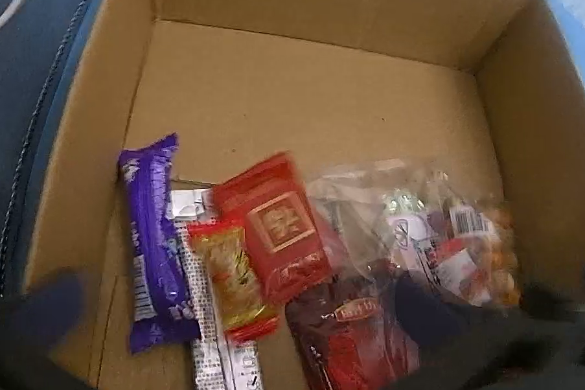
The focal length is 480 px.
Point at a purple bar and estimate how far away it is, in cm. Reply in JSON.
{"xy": [153, 241], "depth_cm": 23.9}
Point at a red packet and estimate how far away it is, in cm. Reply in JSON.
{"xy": [276, 225], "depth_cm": 26.7}
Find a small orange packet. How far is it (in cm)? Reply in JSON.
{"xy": [230, 281], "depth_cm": 24.6}
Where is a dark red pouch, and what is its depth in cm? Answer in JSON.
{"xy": [352, 339], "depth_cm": 24.0}
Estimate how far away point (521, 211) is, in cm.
28.6
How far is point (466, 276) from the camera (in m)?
0.242
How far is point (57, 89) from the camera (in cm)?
31.5
